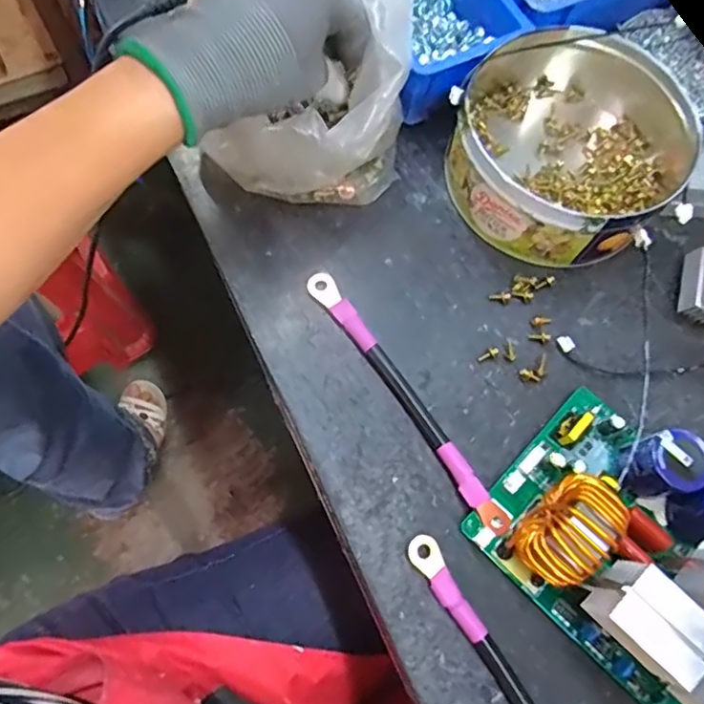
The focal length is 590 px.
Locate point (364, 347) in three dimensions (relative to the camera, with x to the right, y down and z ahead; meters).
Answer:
(0.008, -0.003, 0.375)

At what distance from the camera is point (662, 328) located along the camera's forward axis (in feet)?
1.32

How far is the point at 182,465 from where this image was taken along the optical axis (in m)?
1.10

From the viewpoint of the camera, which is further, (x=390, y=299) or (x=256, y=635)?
(x=256, y=635)

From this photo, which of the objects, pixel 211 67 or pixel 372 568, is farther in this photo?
pixel 372 568

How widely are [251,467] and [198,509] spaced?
12.1 cm

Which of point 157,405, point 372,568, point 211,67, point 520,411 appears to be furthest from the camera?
point 157,405

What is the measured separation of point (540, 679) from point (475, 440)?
13.5 cm

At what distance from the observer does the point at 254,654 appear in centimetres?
44.1

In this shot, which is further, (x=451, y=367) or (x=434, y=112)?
(x=434, y=112)

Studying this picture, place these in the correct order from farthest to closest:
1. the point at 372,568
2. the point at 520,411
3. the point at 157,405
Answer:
1. the point at 157,405
2. the point at 520,411
3. the point at 372,568

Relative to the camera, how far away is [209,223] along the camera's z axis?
0.41 metres

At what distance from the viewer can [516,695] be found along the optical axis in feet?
1.05

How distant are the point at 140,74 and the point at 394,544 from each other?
0.916ft

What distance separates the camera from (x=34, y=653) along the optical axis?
1.329 ft

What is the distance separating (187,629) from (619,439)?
0.34m

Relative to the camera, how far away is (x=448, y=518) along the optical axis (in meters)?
0.35

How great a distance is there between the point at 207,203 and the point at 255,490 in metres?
0.78

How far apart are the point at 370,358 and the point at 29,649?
1.039 ft

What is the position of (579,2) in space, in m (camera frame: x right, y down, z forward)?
(0.155, -0.239, 0.413)

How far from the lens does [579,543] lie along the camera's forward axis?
29.6 cm

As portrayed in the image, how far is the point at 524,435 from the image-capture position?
37.0 cm

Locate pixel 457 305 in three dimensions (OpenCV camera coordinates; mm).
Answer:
(70, -31, 398)
